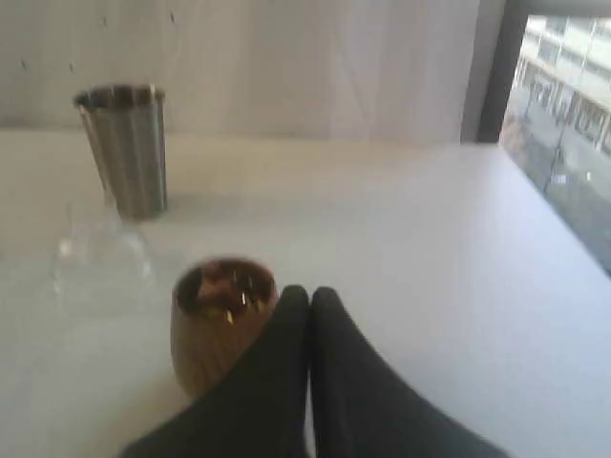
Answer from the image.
Question: How far away from the viewer does the spot at pixel (185, 344) sit, in cm? Roughly is fine. Digits only.
Answer: 28

Question: Work out how far the spot at pixel (349, 409) is from the spot at pixel (299, 348). (Unit: cm) Roughly is fine. Digits only.
Answer: 2

Question: the spot at pixel (461, 424) further than 16 cm from cam
(yes/no)
Answer: yes

Question: Work out how far the spot at pixel (126, 28) is from the camera's viewpoint. (Unit: cm) Roughly is fine. Digits only.
Answer: 69

Question: distance camera the spot at pixel (234, 83)
(Unit: cm) Roughly is fine. Digits only.
Answer: 73

Question: What's the camera's distance to the spot at pixel (325, 130), in cm? Roughly is fine. Digits only.
Answer: 76

Question: Please report the distance between the lens and the spot at pixel (299, 348). (Unit: cm) Roughly is fine. Digits only.
Answer: 9

Question: I need the actual distance from the spot at pixel (325, 130) to the spot at pixel (185, 344), not the on-screen one. (Unit: cm) Roughly is fine. Digits only.
Answer: 53

